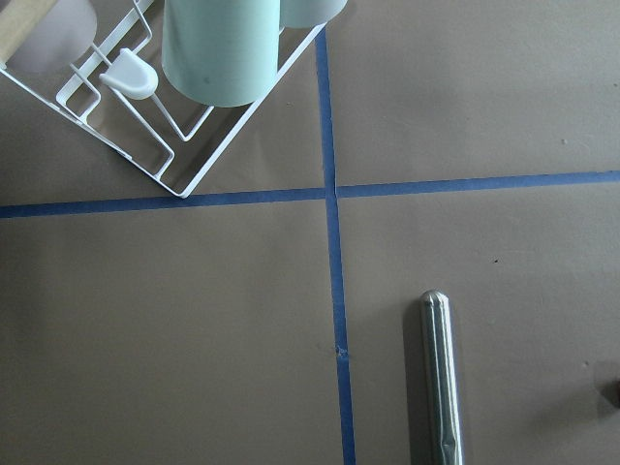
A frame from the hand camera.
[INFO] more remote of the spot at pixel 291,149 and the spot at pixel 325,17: The spot at pixel 291,149
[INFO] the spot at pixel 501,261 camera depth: 382 mm
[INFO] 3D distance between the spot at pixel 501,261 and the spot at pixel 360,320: 130 mm
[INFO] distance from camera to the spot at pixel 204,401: 365 mm
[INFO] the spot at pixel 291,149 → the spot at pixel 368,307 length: 148 mm
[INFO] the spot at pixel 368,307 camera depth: 375 mm
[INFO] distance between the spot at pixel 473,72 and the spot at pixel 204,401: 359 mm
